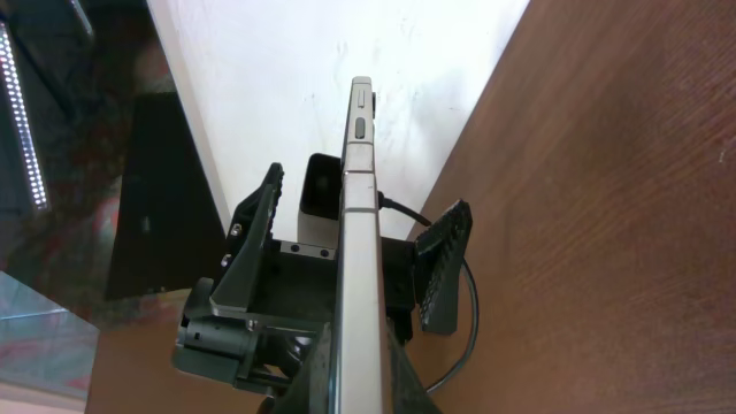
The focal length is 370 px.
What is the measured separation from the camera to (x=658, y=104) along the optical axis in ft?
0.90

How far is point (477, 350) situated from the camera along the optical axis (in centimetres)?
56.5

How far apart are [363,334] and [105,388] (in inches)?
52.03

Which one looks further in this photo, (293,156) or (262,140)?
(293,156)

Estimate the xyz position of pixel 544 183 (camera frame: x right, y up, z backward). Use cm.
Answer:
(19.2, 2.4, -39.8)

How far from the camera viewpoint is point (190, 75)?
0.40 m

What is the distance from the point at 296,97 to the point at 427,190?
325mm

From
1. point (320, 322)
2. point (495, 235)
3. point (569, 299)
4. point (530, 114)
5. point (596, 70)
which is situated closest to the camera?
point (320, 322)

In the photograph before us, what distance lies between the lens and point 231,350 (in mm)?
275

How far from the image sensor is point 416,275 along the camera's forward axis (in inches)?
9.18

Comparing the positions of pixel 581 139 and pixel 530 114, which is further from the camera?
pixel 530 114

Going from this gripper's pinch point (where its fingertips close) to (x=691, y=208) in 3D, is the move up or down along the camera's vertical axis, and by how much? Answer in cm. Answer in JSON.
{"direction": "up", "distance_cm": 3.3}

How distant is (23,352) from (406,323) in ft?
5.85

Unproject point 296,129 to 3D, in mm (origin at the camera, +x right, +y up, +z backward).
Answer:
(-91, 101, -496)

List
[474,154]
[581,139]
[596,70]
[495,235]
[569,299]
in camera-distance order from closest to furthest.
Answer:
1. [596,70]
2. [581,139]
3. [569,299]
4. [495,235]
5. [474,154]

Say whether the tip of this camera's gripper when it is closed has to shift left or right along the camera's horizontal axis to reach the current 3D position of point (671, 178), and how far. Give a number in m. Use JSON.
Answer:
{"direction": "right", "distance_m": 0.224}

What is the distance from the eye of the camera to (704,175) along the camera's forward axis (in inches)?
9.79

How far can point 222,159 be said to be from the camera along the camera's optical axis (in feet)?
1.71

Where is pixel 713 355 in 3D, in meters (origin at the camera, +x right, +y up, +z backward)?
(0.236, -0.102, -0.251)

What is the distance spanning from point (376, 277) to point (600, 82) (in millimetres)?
338

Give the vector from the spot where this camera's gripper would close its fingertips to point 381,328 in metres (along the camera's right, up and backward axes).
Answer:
(0.003, 0.011, 0.023)

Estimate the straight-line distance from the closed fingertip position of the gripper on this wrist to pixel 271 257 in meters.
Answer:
0.15

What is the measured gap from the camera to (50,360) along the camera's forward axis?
1.40 metres

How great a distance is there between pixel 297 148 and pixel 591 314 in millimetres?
402

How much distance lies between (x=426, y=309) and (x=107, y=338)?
4.273 feet

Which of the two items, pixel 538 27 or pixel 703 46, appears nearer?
pixel 703 46

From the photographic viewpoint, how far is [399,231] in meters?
0.79
